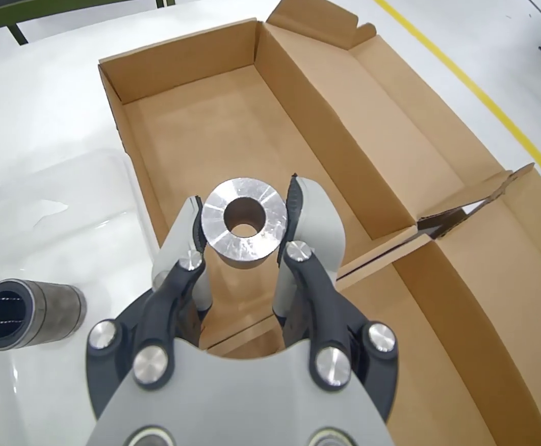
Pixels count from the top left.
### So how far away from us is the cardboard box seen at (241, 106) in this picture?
31.8 cm

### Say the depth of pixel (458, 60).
142.7 cm

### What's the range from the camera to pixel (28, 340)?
16.5 cm

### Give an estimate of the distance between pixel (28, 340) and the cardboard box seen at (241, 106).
32.1 cm

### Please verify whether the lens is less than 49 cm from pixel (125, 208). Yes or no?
yes

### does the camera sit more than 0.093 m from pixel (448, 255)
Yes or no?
yes

